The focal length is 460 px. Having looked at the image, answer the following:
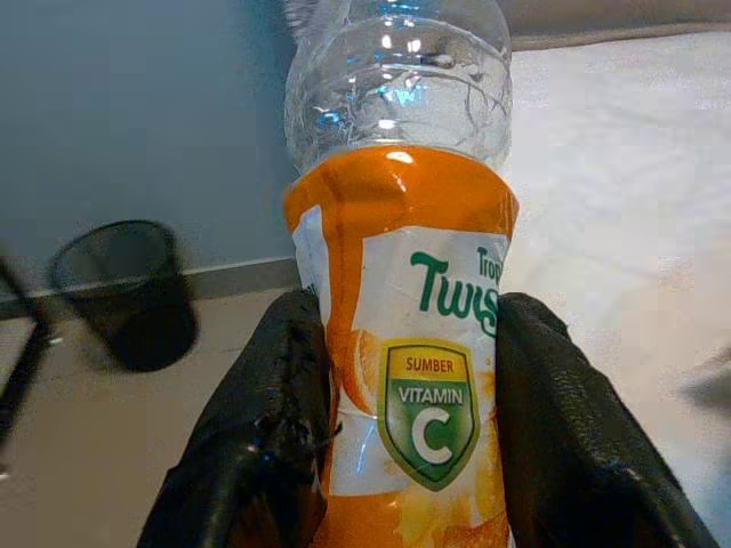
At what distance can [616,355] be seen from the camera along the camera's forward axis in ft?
1.028

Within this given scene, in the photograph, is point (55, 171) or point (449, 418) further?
point (55, 171)

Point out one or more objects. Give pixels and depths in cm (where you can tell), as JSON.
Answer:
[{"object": "grey-blue wall", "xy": [136, 103], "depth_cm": 84.5}, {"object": "bottle", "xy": [400, 343], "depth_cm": 7.2}, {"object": "black mesh bin", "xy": [119, 290]}, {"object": "tile floor", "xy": [103, 456], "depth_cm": 85.5}, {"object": "white bed", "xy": [618, 171], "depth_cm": 46.4}]

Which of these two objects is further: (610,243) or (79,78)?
(79,78)

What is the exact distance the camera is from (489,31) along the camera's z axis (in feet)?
0.348

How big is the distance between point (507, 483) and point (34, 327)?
1248 mm

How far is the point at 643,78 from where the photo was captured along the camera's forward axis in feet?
2.050

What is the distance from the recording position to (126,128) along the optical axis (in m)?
0.864

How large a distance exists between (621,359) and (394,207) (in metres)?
0.298

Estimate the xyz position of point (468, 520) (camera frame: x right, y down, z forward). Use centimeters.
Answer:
(1.5, 3.7, 6.9)

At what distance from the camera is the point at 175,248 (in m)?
0.951

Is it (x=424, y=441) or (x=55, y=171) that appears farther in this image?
(x=55, y=171)

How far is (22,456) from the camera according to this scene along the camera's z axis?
875 mm

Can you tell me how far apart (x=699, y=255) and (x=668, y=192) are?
0.089m

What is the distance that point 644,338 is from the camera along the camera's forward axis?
32.0 centimetres

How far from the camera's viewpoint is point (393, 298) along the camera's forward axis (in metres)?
0.074

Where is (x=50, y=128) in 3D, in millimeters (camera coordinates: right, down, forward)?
(-580, -261, 845)

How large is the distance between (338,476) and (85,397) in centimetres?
108.3
